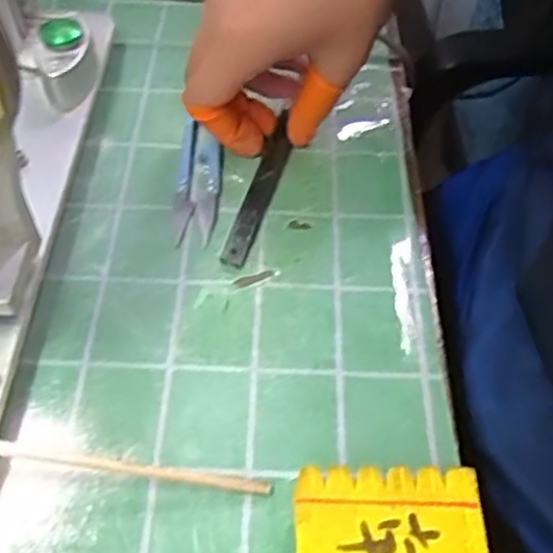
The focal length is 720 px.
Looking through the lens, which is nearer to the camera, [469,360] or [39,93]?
[469,360]

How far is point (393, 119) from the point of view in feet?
1.39

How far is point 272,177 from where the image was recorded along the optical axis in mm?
391

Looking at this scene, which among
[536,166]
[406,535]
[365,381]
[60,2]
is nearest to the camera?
[406,535]

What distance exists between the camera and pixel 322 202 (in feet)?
1.28

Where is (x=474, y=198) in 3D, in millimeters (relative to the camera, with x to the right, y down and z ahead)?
(128, -51, 460)

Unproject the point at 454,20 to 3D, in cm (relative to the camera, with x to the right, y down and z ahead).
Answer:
(19.4, -27.9, 76.8)

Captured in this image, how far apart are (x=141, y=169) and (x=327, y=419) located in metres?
0.18

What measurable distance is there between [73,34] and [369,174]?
18.0cm

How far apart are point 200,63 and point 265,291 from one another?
0.12 m

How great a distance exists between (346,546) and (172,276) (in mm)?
159

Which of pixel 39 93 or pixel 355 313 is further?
pixel 39 93

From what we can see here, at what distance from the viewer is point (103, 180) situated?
395mm

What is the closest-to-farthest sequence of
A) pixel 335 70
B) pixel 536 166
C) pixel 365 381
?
pixel 365 381 → pixel 335 70 → pixel 536 166

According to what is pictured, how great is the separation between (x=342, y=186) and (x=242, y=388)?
13.4 centimetres

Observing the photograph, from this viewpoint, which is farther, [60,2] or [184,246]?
[60,2]

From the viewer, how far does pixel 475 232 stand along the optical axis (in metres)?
0.44

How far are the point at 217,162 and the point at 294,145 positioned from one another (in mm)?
46

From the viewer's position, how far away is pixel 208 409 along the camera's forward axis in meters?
0.32

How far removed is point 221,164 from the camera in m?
0.40

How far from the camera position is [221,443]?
0.31 meters

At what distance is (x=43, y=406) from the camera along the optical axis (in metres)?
0.32

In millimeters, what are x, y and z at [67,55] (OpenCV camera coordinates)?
(-113, -120, 385)
